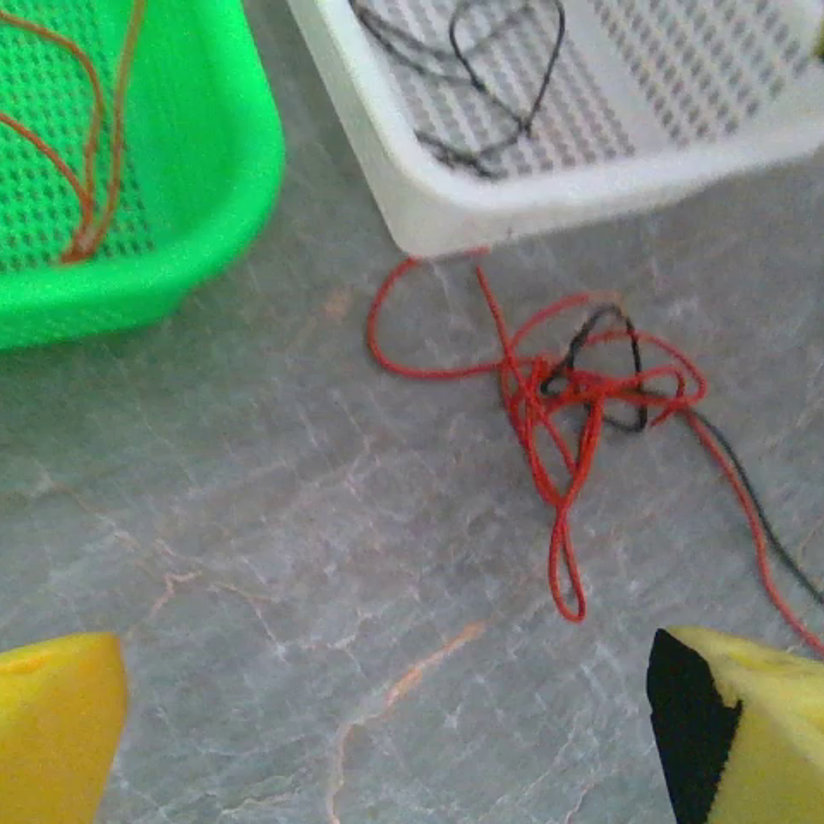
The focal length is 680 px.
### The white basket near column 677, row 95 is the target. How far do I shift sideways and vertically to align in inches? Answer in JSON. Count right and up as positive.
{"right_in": 6.9, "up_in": 2.7}

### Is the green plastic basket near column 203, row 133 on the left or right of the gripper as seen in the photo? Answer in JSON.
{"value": "left"}

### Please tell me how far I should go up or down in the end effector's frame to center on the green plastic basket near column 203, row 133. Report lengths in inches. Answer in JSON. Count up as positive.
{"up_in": 2.2}

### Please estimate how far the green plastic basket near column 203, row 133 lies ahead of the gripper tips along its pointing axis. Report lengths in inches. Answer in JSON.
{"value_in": 9.2}

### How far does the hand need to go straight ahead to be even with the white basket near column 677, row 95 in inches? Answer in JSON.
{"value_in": 15.0}

